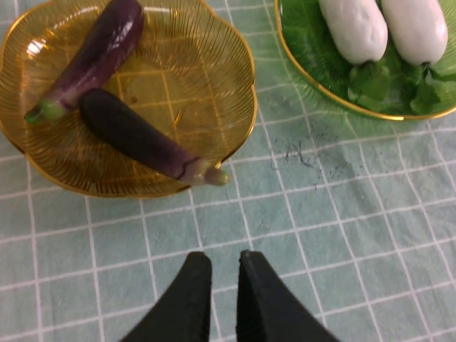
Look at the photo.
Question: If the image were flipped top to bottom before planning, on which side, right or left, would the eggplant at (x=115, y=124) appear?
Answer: left

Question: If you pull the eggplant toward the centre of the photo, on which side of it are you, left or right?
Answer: right

